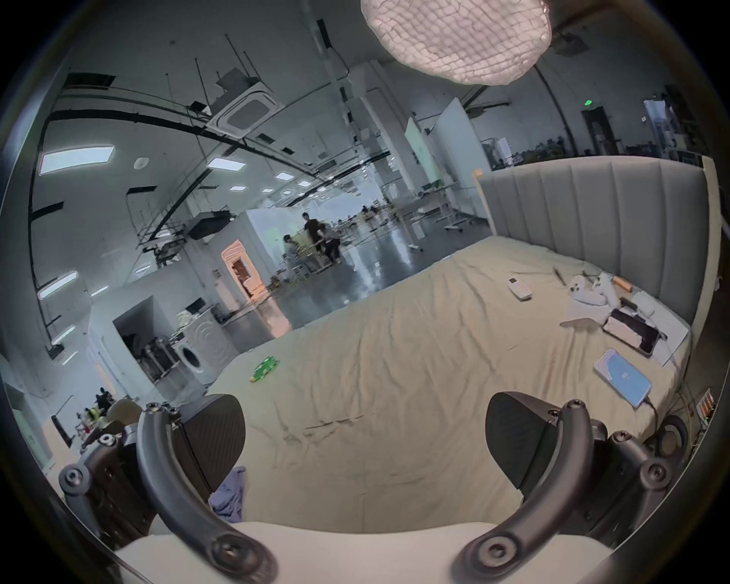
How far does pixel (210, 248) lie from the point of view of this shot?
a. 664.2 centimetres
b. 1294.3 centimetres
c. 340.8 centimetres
a. 664.2 centimetres
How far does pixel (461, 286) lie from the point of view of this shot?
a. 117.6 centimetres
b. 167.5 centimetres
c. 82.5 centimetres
c. 82.5 centimetres
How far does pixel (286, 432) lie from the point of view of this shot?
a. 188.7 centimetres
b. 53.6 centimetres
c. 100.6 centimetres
b. 53.6 centimetres
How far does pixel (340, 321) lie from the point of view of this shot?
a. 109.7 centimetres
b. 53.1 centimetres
a. 109.7 centimetres
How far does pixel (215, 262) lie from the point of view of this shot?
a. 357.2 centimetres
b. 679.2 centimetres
b. 679.2 centimetres
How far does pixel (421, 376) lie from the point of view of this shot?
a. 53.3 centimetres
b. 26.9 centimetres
a. 53.3 centimetres
